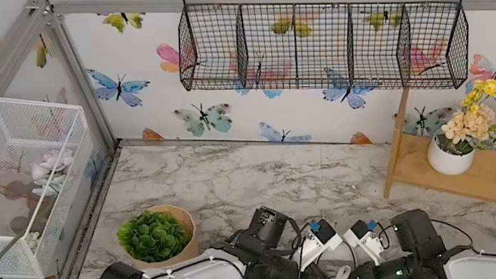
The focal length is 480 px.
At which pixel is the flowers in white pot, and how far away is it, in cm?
(473, 126), 92.2 cm
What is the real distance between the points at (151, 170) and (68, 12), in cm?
38.9
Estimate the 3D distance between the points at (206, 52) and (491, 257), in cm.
72.0
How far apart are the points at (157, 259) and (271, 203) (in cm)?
31.7
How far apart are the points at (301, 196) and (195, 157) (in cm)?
29.8
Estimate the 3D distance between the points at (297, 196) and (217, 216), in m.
0.193
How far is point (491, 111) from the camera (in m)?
0.989
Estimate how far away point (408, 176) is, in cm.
106.9
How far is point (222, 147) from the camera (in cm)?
123.3
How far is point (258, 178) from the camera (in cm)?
116.3
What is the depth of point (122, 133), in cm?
125.2
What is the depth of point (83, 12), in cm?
99.6
